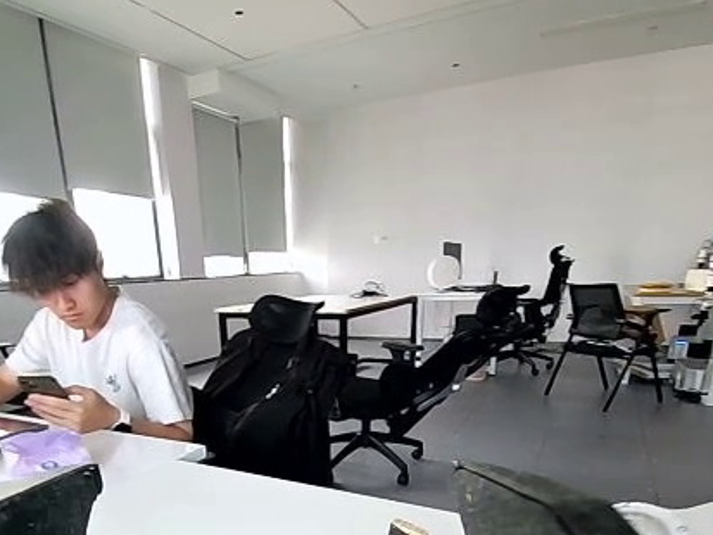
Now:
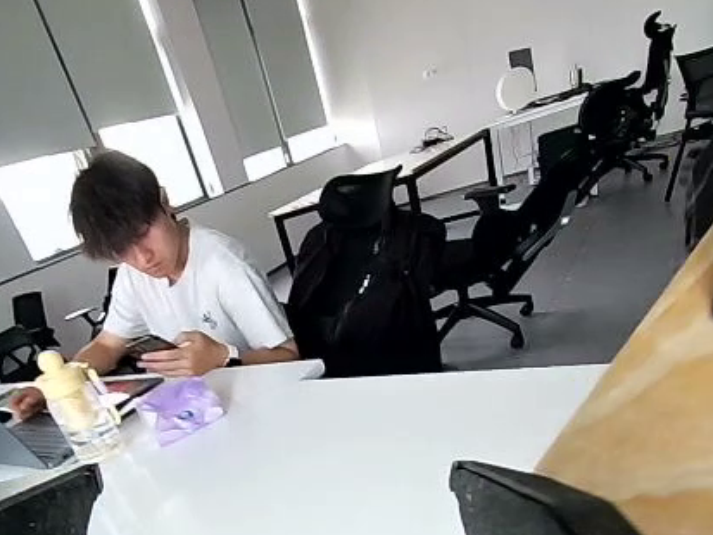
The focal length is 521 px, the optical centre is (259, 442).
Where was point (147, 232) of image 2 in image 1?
[75, 283]
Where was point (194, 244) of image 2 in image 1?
[118, 310]
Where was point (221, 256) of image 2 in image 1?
[140, 328]
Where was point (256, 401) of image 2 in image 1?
[131, 468]
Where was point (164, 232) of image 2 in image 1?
[92, 288]
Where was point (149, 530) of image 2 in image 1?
out of view
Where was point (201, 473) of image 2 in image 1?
hidden
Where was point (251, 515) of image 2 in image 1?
out of view
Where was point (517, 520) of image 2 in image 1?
on the gripper
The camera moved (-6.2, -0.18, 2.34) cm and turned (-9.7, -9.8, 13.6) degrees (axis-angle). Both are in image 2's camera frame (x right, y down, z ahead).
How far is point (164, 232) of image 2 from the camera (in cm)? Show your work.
Same point in image 1: (92, 288)
Lens distortion: small
Corrected for the turn = (92, 288) rotated by (9.7, 9.8, -13.6) degrees = (137, 232)
Shift in x = 137 - 164 = -27 px
Pixels from centre = 137 - 259 = -122 px
Depth = (focal length * move right - pixels from centre * move ahead) / shift = (521 * (-6.2) - (-122) * 2.34) / (-27) = (-3230.2 - (-285.48)) / (-27) = -2944.72 / (-27) = 109.1 cm
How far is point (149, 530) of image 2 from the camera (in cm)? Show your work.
Same point in image 1: out of view, so can't triangulate
Estimated depth: about 60.9 cm
